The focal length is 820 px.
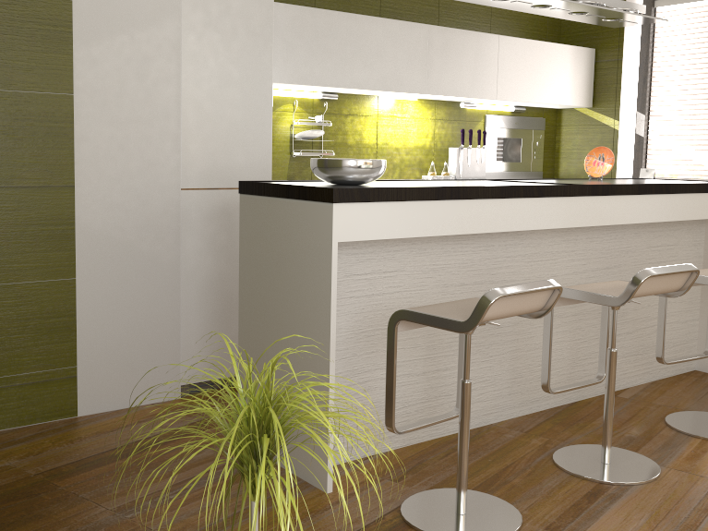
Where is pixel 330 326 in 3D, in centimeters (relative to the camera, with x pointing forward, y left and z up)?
(298, 9, -22)

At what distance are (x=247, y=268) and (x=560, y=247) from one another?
1618 mm

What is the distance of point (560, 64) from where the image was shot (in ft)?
19.4

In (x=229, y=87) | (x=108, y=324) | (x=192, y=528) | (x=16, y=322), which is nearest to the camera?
(x=192, y=528)

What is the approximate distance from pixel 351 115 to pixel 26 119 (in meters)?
2.24

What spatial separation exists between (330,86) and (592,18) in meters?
1.45

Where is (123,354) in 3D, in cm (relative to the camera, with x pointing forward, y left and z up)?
(393, 112, -43)

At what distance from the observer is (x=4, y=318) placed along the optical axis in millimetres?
3550

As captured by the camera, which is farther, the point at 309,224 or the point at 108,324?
the point at 108,324

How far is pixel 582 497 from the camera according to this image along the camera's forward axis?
3.12 meters

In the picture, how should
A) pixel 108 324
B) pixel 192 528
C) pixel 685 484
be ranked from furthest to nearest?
pixel 108 324, pixel 685 484, pixel 192 528

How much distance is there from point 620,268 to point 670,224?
0.50m

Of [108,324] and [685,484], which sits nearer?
[685,484]

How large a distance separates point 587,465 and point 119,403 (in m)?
2.16

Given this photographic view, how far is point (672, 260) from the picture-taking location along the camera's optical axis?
474cm

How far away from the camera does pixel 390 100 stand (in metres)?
5.39

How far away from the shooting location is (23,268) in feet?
11.7

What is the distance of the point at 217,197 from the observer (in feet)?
13.6

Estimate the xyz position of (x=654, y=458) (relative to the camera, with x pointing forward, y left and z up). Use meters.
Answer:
(3.55, -1.27, -0.81)

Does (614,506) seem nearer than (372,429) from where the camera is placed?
Yes

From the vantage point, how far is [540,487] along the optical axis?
3203 millimetres

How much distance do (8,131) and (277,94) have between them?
1.75 m

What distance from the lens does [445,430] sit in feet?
12.2
